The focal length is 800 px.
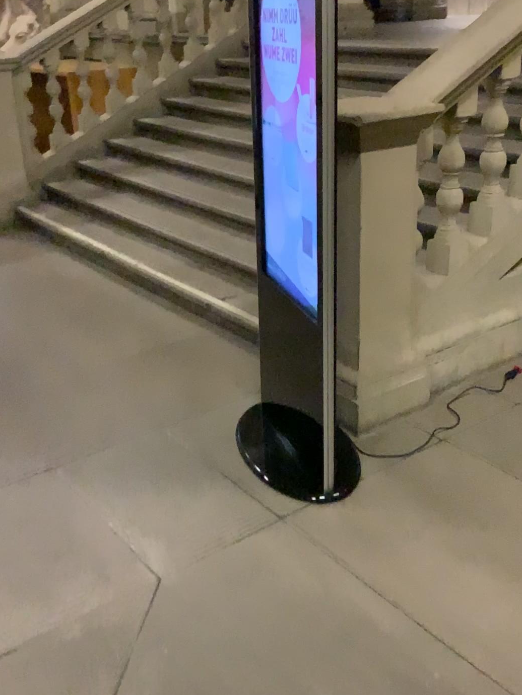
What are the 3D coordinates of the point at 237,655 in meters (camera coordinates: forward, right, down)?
(2.24, -0.06, 0.85)

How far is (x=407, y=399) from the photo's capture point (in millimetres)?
3483

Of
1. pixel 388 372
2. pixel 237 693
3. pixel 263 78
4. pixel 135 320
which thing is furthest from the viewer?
pixel 135 320

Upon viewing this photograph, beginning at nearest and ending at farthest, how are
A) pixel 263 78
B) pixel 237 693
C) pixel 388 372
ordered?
pixel 237 693 < pixel 263 78 < pixel 388 372

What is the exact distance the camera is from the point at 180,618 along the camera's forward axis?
2.39 metres

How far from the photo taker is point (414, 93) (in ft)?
10.0

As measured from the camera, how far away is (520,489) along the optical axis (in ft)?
9.53

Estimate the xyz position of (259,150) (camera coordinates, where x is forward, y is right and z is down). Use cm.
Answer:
(307, -1, -76)

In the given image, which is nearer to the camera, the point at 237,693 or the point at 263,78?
the point at 237,693

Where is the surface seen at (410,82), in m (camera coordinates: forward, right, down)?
(3.12, 0.59, -1.05)

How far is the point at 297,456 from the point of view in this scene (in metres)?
3.10

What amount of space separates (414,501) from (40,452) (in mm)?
1498

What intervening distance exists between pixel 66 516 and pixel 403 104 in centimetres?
193

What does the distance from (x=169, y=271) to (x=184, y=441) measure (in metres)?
1.80

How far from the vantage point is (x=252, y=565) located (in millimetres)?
2594

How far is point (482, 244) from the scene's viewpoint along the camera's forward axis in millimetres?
3664

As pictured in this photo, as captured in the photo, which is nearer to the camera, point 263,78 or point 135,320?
point 263,78

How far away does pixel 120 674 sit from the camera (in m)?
2.20

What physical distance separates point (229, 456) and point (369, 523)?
2.28 feet

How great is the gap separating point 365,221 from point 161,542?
1388 millimetres

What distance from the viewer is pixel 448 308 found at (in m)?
3.63

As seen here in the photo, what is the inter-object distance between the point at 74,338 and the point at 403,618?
2.59 m
